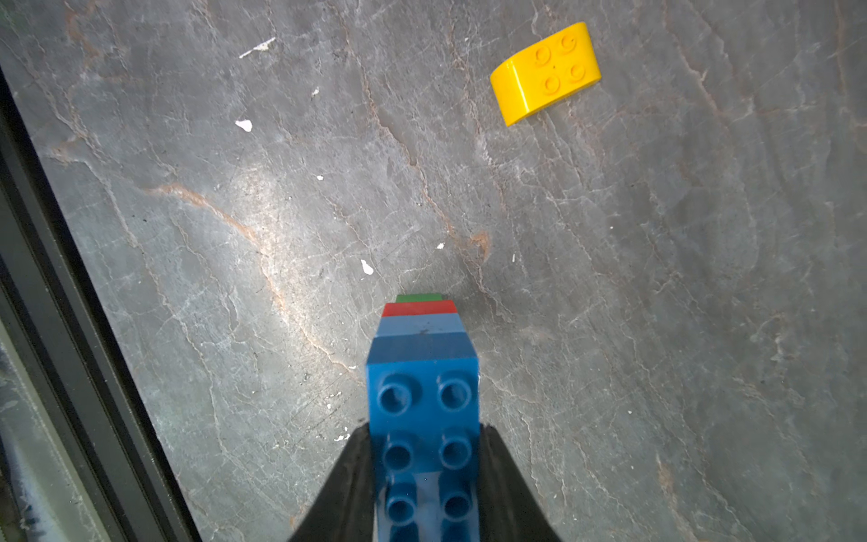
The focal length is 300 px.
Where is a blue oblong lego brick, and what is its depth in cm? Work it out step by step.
Position in the image: (420, 324)
Endpoints: (378, 327), (461, 322)
Size in pixels = √((461 − 378)² + (327 − 322)²) = 83 px
Real size ≈ 3.0 cm
Distance from the camera = focal length × real size ÷ size in pixels = 300 × 3.0 ÷ 83 = 10.8 cm
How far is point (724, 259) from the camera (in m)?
0.221
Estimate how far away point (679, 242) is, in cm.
21.8
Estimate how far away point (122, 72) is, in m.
0.191
